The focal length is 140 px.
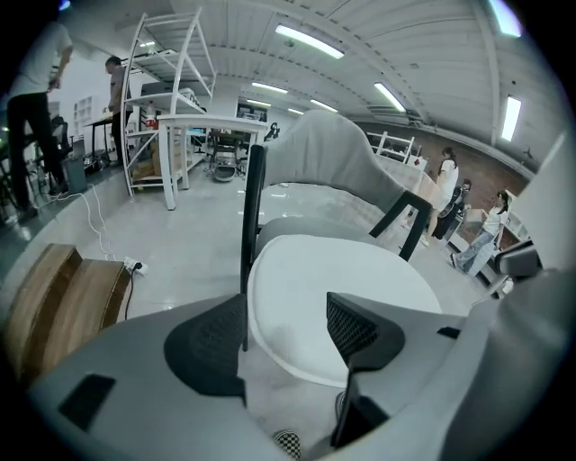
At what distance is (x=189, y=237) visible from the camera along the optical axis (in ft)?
2.773

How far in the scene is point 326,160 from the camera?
47.0cm

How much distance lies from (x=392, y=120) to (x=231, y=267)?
6020 millimetres

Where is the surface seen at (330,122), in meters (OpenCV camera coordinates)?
(0.162, -0.386, 0.416)

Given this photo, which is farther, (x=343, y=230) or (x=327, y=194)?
(x=327, y=194)

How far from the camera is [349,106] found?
3989 millimetres

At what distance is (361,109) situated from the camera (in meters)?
3.773

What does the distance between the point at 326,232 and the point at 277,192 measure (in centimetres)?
163.5

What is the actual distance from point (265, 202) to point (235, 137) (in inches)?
71.39

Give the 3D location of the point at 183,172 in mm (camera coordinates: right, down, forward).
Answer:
(-1195, -630, 1292)

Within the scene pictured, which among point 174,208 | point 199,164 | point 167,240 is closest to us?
point 167,240

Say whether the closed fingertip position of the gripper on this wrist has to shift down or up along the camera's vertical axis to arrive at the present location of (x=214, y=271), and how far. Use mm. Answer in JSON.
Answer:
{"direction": "down", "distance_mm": 200}

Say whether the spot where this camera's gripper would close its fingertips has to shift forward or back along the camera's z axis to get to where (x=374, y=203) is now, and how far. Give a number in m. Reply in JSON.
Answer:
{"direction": "forward", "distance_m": 0.364}

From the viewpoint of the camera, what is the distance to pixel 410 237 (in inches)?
13.54

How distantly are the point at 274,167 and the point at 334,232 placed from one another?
0.901 feet

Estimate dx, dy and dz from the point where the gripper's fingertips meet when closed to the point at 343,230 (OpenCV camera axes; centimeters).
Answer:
(18.8, -3.9, 33.9)

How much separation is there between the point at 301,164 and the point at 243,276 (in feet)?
1.287

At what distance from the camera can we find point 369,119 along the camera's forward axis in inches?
158.53

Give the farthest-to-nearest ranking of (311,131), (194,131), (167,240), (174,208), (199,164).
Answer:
(199,164), (194,131), (174,208), (167,240), (311,131)

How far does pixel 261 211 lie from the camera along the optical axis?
138.2cm

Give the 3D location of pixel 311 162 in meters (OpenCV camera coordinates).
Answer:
(0.091, -0.233, 0.461)

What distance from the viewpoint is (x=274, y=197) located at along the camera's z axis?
1.754 metres

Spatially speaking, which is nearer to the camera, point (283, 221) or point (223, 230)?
point (283, 221)

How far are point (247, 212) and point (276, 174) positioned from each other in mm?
215

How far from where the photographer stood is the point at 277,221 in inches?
16.20

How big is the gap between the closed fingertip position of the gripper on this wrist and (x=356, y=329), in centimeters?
6.1

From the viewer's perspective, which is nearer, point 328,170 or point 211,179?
point 328,170
